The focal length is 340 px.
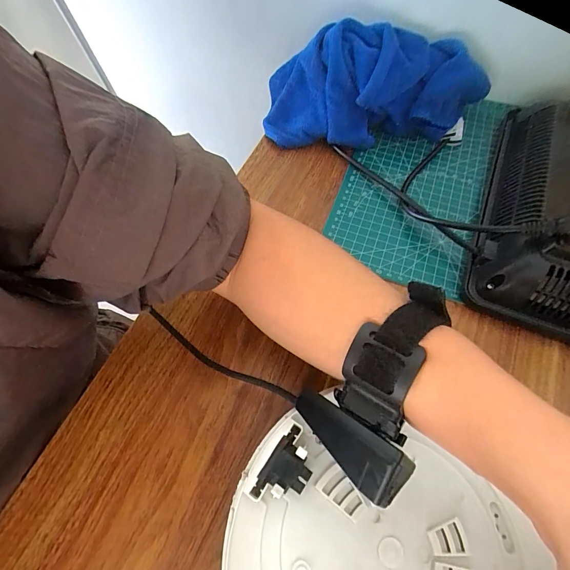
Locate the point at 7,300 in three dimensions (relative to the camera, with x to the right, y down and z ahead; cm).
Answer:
(-13.3, 0.7, 16.4)

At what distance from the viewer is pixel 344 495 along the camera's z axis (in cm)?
23.2

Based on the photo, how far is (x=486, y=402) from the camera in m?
0.148

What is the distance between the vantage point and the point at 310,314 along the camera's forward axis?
0.655 ft

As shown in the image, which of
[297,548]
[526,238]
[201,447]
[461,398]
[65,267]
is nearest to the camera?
[461,398]

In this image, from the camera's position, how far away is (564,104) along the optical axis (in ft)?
1.113

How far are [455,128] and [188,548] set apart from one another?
0.474 metres

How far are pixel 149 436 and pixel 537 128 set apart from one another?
1.545 ft

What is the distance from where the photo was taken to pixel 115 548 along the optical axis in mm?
228

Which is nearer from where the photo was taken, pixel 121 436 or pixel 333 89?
pixel 121 436

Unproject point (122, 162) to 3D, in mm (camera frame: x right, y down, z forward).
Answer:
(-81, -61, 170)

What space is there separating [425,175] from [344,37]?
0.533 feet

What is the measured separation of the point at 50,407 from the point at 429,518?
0.294m

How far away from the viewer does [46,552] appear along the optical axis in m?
0.226

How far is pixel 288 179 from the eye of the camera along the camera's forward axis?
0.374m

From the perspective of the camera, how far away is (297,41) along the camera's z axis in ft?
1.303

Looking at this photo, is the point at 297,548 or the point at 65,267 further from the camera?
the point at 297,548

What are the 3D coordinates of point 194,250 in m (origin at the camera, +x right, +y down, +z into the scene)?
(-0.051, -0.019, 0.193)

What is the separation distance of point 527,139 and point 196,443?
0.433 meters

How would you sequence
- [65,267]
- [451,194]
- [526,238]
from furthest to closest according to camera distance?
[451,194] → [526,238] → [65,267]

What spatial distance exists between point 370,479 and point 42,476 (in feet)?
0.765

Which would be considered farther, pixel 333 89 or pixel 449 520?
pixel 333 89

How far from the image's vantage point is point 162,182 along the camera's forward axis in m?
0.177
